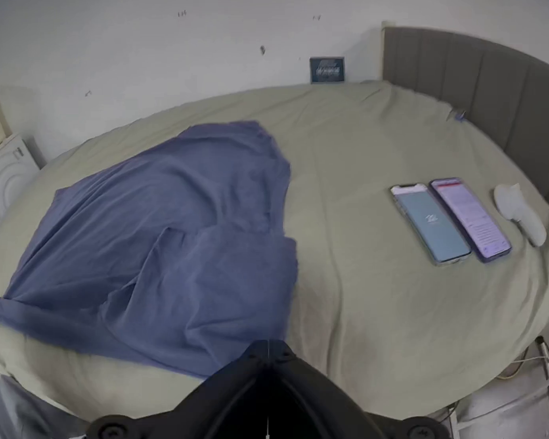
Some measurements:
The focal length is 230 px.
**Measure the point at [336, 343] to the point at [398, 70], straight line. Use centimeters. No need to be exact. Digits only.**
95

**What is the distance between the camera and the point at [336, 343] in centimeters? No need to be exact. Digits only.**
18

**Which one is deeper in the image, the point at [389, 177] or the point at [370, 434]?**
point at [389, 177]

**Depth of the point at [398, 70] minus depth of the point at [111, 407] in centimeters? No need to be exact. Digits only.**
53

**What is the distance between the camera and the point at [227, 395] in centimeters? No need to be exact. Digits only.**
6

**Give me the range from the camera to the point at [313, 331]. Use centimeters. No need to be exact. Digits only.**
19

**I'm wondering how far the point at [370, 434] is from the point at [111, 407]. Use centimeters. No need to be exact. Digits only.**
26

